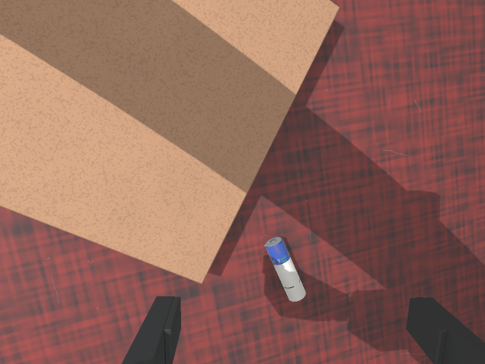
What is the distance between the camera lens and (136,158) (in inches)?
8.24

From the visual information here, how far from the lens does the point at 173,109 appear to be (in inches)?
8.31

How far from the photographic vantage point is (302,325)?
285 millimetres

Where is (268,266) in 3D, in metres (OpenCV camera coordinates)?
(0.020, 0.066, 0.270)

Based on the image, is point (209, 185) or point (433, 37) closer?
point (209, 185)

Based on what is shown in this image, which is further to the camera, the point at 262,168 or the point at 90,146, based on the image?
the point at 262,168

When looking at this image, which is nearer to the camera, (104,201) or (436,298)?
(104,201)

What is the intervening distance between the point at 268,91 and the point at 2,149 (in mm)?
158

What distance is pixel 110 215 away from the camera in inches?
8.26

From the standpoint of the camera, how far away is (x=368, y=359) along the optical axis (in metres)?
0.307

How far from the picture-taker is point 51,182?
0.199 meters

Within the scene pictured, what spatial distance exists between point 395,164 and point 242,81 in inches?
6.03

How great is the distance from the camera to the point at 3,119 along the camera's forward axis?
18.9cm

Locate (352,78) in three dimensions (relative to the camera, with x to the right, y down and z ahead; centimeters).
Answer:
(8.5, -8.0, 26.8)

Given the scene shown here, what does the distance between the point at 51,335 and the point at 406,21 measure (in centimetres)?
35.1

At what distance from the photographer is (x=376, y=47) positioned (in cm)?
27.0

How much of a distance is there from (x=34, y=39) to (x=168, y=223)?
0.417ft
